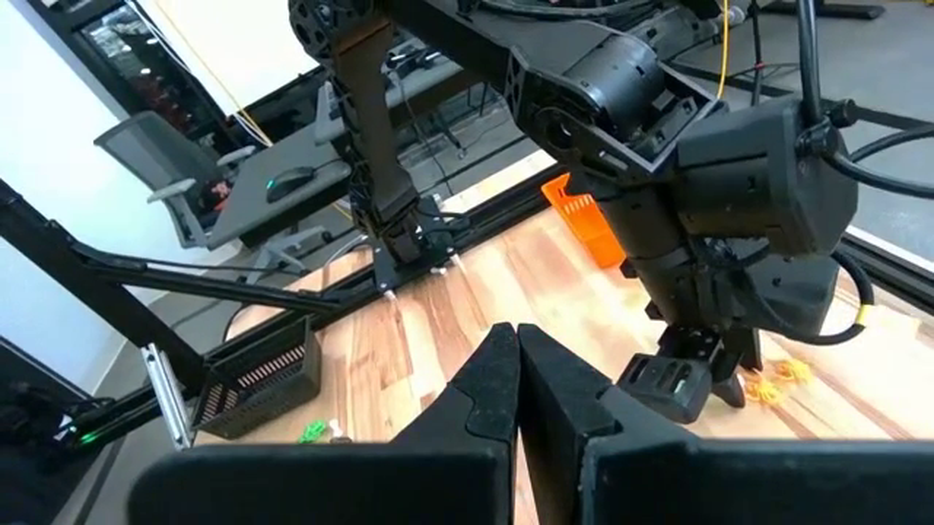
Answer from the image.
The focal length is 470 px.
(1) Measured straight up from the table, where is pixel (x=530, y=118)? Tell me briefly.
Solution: Relative to the table, the height of pixel (x=530, y=118) is 10.0 inches.
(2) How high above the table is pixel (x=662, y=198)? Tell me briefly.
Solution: Relative to the table, the height of pixel (x=662, y=198) is 7.7 inches.
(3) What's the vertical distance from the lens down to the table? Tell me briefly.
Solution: The lens's height over the table is 14.2 inches.
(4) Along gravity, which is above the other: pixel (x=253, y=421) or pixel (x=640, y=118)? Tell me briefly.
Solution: Of pixel (x=253, y=421) and pixel (x=640, y=118), pixel (x=640, y=118) is higher.
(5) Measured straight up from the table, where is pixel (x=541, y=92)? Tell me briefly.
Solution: Relative to the table, the height of pixel (x=541, y=92) is 10.5 inches.
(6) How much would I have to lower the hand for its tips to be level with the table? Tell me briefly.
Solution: The fingertips are 11.1 inches off the table.
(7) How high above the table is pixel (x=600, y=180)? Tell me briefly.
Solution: Relative to the table, the height of pixel (x=600, y=180) is 8.4 inches.
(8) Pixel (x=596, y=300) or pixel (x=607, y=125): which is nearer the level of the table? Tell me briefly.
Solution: Of pixel (x=596, y=300) and pixel (x=607, y=125), pixel (x=596, y=300) is lower.
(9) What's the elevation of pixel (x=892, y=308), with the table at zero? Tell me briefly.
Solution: Relative to the table, the height of pixel (x=892, y=308) is 0.0 inches.
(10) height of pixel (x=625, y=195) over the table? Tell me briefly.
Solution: Relative to the table, the height of pixel (x=625, y=195) is 8.0 inches.
